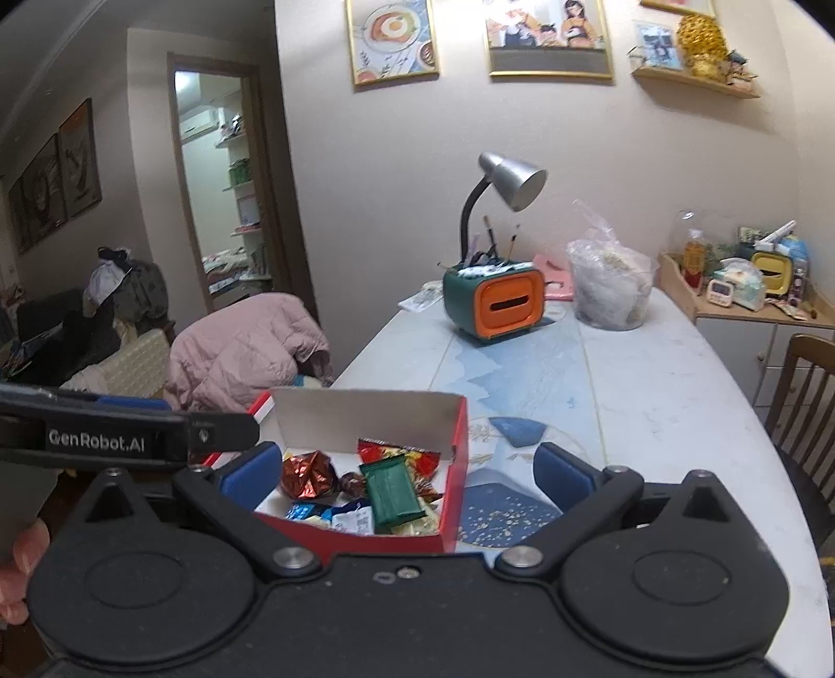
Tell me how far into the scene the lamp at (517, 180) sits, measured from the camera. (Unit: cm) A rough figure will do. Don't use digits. eighty-three centimetres
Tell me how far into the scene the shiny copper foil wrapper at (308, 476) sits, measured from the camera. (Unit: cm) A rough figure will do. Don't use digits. forty-three centimetres
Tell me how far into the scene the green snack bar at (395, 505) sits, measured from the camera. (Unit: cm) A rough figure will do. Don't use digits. thirty-six centimetres
